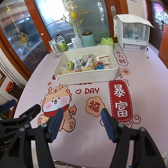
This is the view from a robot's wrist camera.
I want the one farther from the camera, pixel (107, 147) or the snacks at (85, 64).
[A] pixel (107, 147)
[B] the snacks at (85, 64)
-> [B] the snacks at (85, 64)
Estimate the camera's range to pixel (76, 139).
[A] 25.0 cm
[B] 6.4 cm
[C] 12.6 cm
[D] 49.6 cm
-> [A] 25.0 cm
Find the depth of pixel (89, 64).
[A] 39.5 cm
[B] 26.2 cm
[C] 59.6 cm
[D] 90.0 cm
-> [A] 39.5 cm
